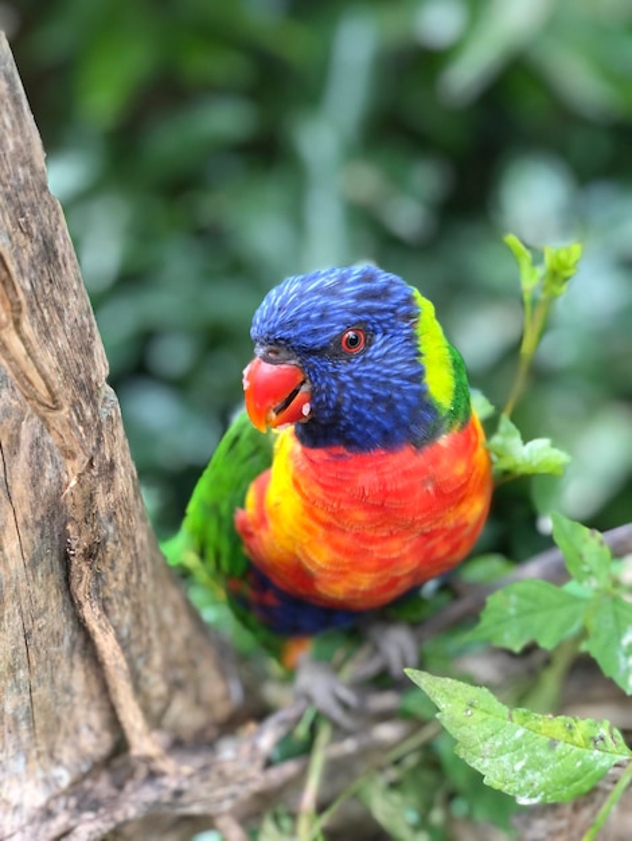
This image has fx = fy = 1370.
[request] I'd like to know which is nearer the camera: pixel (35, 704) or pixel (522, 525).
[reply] Pixel (35, 704).
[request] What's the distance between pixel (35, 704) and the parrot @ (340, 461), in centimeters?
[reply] 10.0 cm.
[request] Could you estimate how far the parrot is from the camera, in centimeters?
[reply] 35.8 cm.
